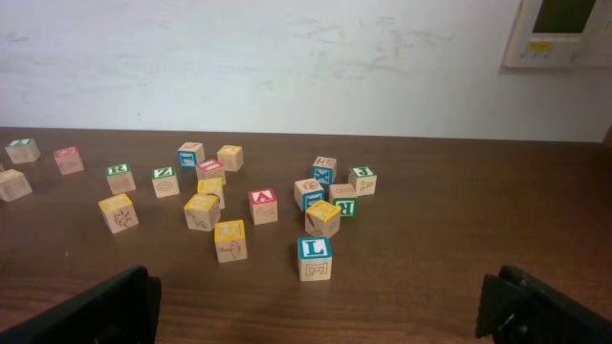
please estimate depth for the white wall at x=287, y=57
Round it. Reply in plain English.
=> About 56 cm from the camera.
What's the distance to the yellow cube at x=229, y=234 from the camera position? Round it. Reply in plain English.
=> 32 cm.
What distance is the spot at x=420, y=27 from the camera at? Round it. Reply in plain English.
=> About 52 cm from the camera.
Depth-wise, which is further back, the spot at x=554, y=172 or the spot at x=308, y=222? Reply in plain English.
=> The spot at x=554, y=172, by depth.
Work out how far the white wall at x=287, y=57 is from the yellow cube at x=229, y=234. Round it. Reply in plain English.
=> It's about 36 cm.
Is the gap between the camera and the spot at x=190, y=216 smaller than 60 cm?
=> yes
Quick one: the spot at x=273, y=124 or the spot at x=172, y=224, which is farther out from the camera? Reply in plain English.
=> The spot at x=273, y=124 is further away.
